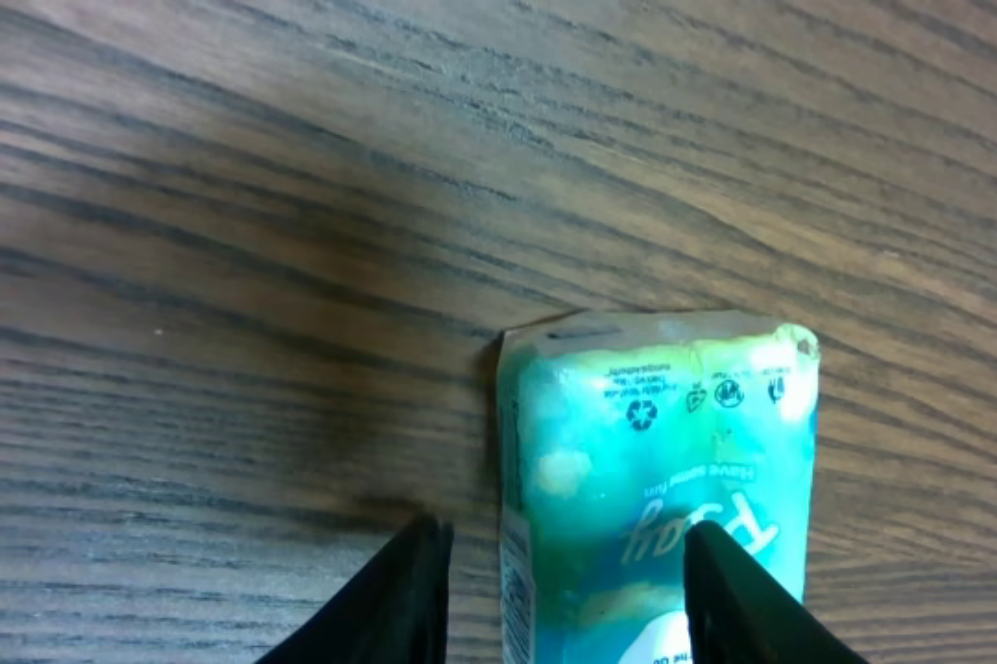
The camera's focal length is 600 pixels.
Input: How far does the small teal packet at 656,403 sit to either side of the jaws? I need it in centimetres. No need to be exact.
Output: right 1 cm
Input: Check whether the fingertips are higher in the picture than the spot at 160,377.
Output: no
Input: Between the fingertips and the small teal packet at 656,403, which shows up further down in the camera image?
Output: the fingertips
